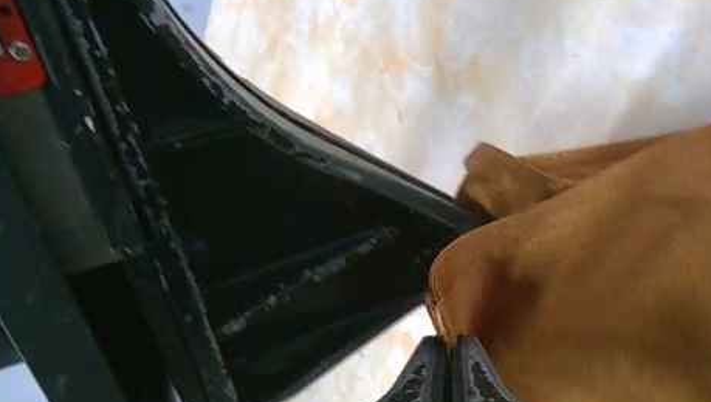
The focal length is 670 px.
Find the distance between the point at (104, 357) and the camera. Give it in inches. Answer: About 4.5 in.
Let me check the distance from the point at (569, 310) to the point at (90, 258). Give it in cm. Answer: About 10.0 cm.
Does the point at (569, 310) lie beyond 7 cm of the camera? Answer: Yep.
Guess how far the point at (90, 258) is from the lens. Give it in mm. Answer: About 111 mm.
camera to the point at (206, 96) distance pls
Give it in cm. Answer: About 11.6 cm.
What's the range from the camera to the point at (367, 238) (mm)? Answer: About 152 mm.
